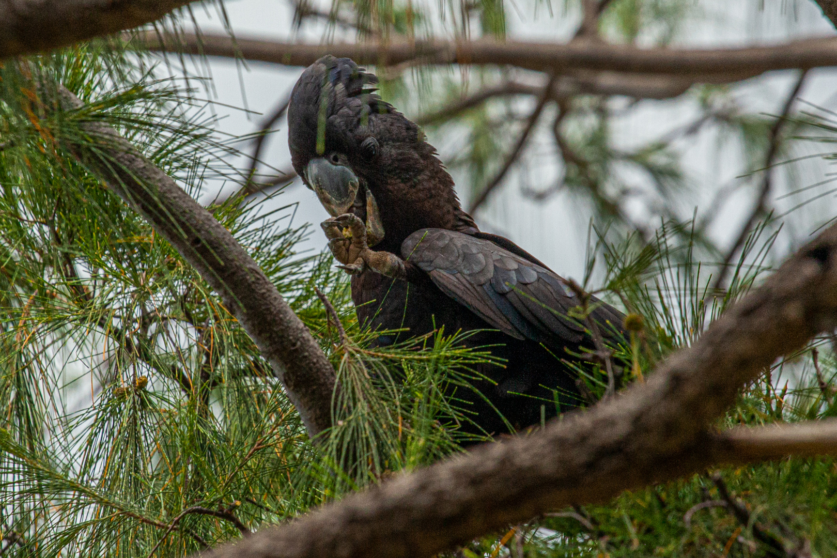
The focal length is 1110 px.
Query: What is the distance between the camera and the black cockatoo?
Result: ~98 centimeters.
